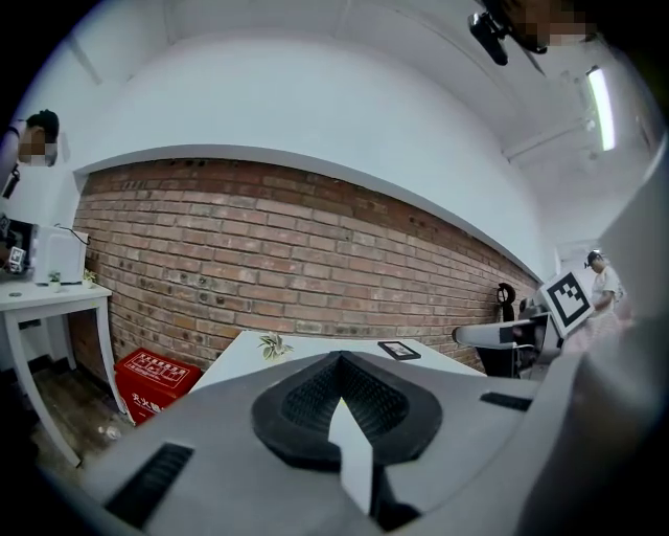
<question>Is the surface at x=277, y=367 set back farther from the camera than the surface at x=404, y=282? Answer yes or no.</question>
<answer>No.</answer>
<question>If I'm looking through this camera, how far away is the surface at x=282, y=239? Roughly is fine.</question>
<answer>~60 cm.</answer>
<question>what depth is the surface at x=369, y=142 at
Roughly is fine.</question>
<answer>~57 cm.</answer>
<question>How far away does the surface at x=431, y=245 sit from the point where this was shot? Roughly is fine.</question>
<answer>~80 cm.</answer>
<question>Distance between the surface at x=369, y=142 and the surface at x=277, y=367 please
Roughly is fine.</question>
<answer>~80 cm.</answer>
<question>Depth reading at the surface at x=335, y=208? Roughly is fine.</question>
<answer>~66 cm.</answer>
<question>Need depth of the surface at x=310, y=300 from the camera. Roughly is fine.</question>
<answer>~62 cm.</answer>
